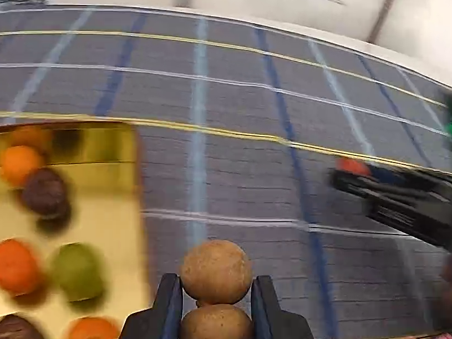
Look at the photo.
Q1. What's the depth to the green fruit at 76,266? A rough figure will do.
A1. It's about 8 inches away.

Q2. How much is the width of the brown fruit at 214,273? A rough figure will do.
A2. It's about 1 inch across.

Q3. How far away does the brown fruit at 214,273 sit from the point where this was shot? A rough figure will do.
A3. That's 4 inches.

